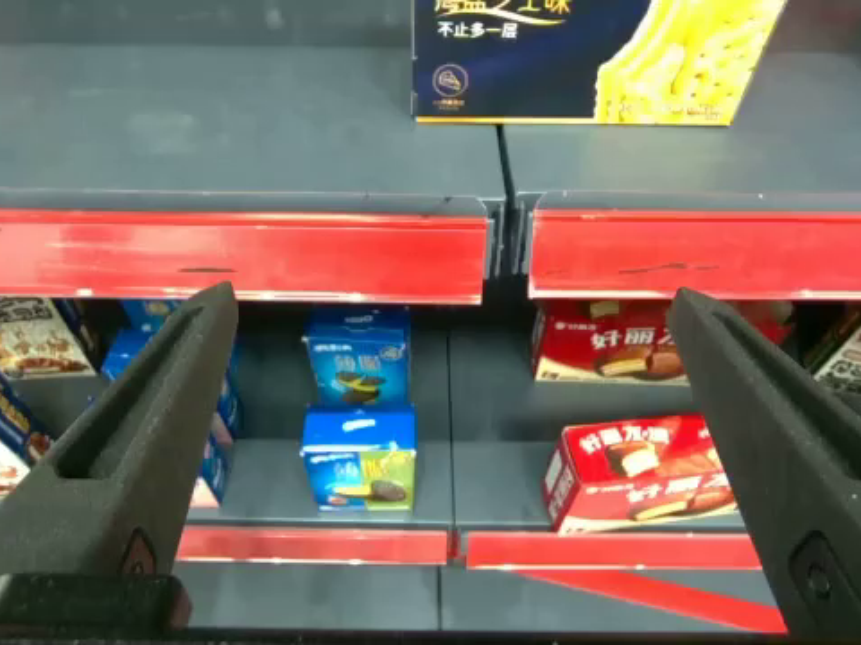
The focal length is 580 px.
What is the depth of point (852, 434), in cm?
8.2
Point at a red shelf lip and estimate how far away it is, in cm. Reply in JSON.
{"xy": [607, 253], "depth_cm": 26.5}
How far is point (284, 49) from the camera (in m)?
0.347
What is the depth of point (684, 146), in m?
0.284
